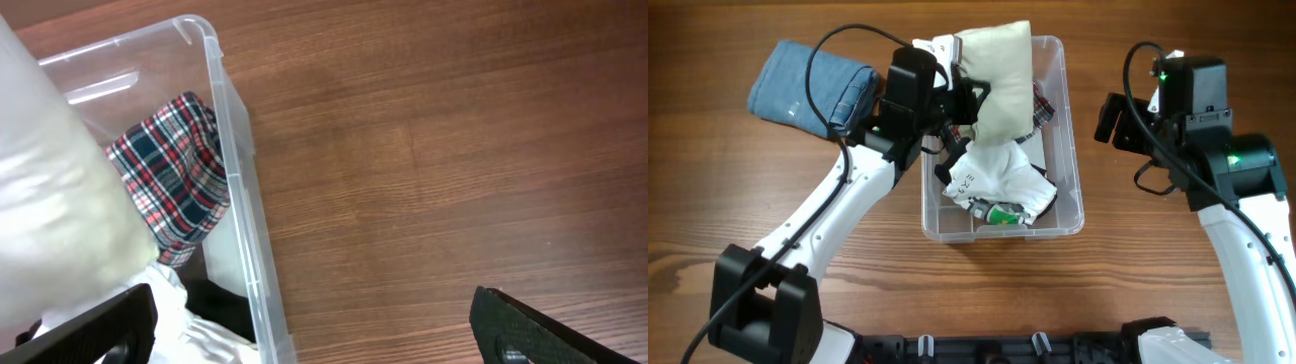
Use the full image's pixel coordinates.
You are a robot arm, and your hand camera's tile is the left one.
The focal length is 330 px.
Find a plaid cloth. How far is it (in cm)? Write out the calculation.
Position in the image: (172, 172)
Edge pixels: (151, 116), (208, 231)
Size in pixels = sqrt((208 - 151)^2 + (231 - 116)^2) = 128 px
Physical size ≈ 13.4 cm
Distance = focal length * physical size / size in pixels = 330 * 13.4 / 128 = 34.5 cm
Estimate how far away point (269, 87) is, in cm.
40.8
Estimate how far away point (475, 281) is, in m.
0.330
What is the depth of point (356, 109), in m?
0.387
